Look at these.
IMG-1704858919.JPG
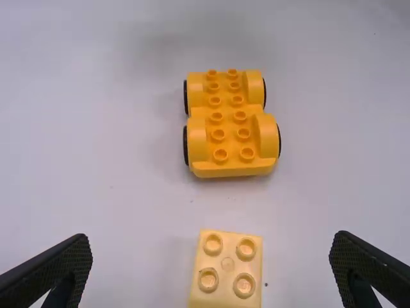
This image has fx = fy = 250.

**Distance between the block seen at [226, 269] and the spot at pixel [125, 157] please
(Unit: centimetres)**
My estimate is 10.7 cm.

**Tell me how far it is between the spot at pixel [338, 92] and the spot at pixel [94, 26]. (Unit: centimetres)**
Roughly 28.2 cm.

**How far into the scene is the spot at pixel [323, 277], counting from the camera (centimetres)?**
The spot at pixel [323, 277] sits about 13.2 cm away.

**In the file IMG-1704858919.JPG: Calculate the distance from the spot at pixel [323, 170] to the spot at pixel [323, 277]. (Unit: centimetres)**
Approximately 7.0 cm.

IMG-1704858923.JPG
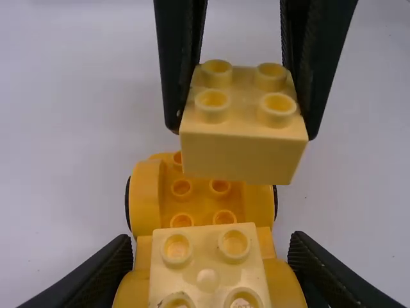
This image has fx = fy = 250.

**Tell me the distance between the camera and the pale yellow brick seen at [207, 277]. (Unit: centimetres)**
Approximately 6.8 cm.

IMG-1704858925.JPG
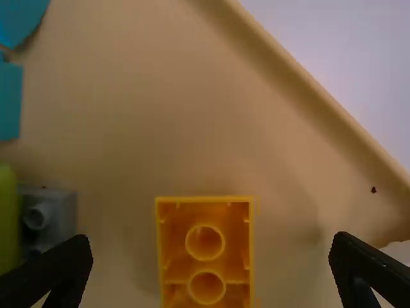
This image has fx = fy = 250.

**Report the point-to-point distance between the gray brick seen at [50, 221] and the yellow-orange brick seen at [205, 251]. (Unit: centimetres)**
6.5 cm

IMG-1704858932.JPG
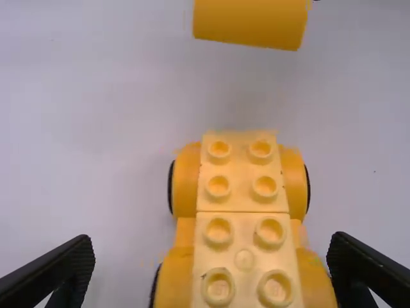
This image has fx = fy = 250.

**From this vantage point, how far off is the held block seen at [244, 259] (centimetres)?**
7.6 cm or so.

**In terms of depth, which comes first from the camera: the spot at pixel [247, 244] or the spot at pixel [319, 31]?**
The spot at pixel [247, 244].

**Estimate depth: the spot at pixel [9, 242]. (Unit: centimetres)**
I'd estimate 12.1 cm.

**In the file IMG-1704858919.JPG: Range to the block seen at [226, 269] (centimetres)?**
Depth: 11.7 cm.

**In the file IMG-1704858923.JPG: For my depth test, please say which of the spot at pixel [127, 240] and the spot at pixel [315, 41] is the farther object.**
The spot at pixel [127, 240], by depth.

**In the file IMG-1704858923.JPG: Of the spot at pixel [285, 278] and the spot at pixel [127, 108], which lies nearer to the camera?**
The spot at pixel [285, 278], I think.

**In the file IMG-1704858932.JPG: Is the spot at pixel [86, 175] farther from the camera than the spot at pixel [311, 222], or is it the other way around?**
It would be the spot at pixel [86, 175].

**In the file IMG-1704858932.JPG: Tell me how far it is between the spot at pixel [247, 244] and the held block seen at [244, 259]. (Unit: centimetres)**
Close to 0.5 cm.

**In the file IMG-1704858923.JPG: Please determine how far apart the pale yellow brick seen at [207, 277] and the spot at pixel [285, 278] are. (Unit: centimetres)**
They're about 2.4 cm apart.

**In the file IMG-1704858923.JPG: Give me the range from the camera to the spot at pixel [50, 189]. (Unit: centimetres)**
It's about 13.3 cm away.

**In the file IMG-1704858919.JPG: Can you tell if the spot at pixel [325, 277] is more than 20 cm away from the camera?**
no

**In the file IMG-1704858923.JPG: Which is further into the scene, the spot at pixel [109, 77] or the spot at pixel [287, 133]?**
That would be the spot at pixel [109, 77].

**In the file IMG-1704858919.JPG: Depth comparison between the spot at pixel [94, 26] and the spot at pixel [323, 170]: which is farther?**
The spot at pixel [94, 26], I'd say.

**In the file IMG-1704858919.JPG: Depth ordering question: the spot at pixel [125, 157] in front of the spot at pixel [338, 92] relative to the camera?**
yes

